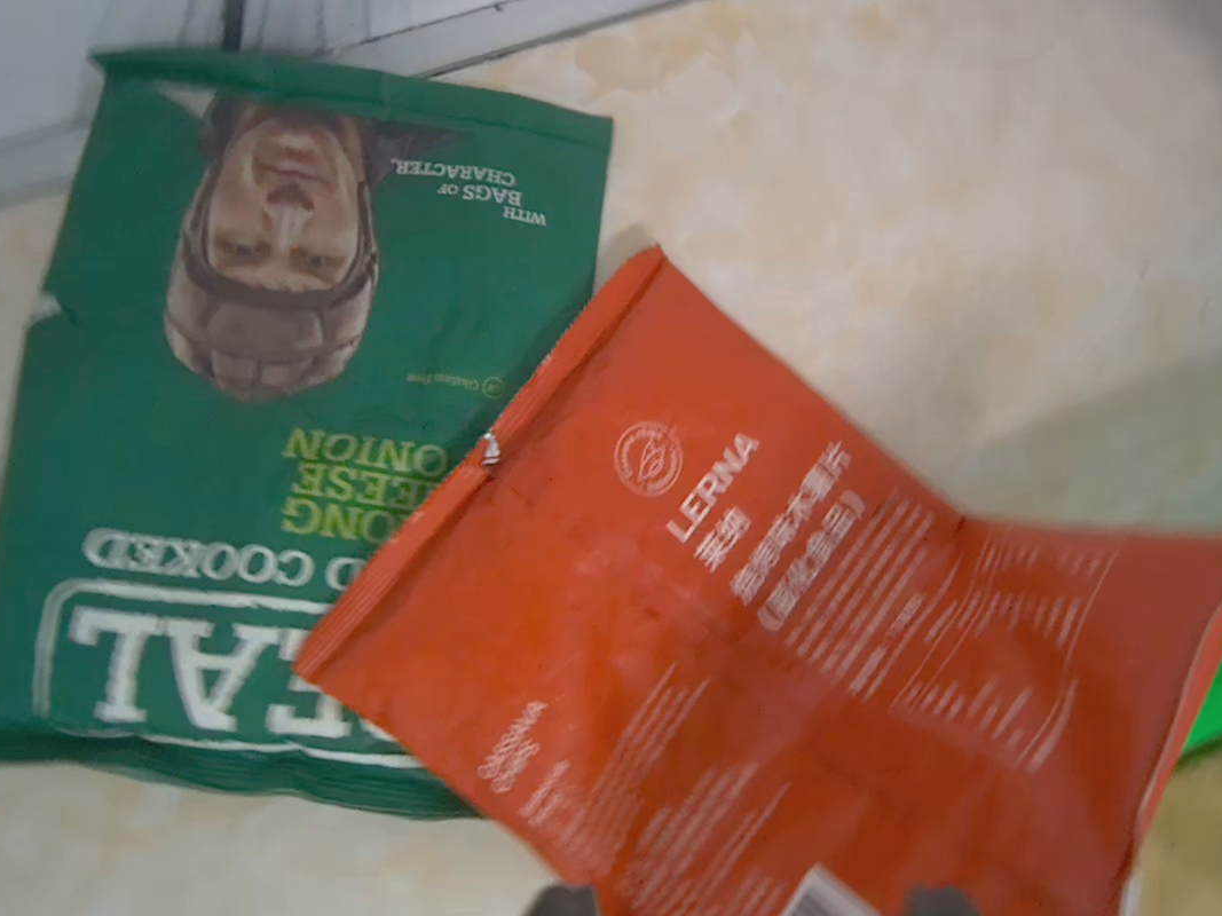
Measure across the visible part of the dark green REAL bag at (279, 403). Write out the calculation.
Actual size ≈ 25.0 cm
Edges: (188, 783), (359, 70)
Apparent size = √((359 − 188)² + (783 − 70)²) = 733 px
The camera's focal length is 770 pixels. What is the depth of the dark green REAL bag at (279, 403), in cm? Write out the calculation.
Distance = focal length × actual size ÷ apparent size = 770 × 25.0 ÷ 733 = 26.3 cm
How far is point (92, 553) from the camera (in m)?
0.26
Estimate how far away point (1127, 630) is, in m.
0.22
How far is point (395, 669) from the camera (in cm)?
26.3
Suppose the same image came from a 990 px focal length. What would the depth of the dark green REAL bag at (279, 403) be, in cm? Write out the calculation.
Distance = focal length × actual size ÷ apparent size = 990 × 25.0 ÷ 733 = 33.8 cm
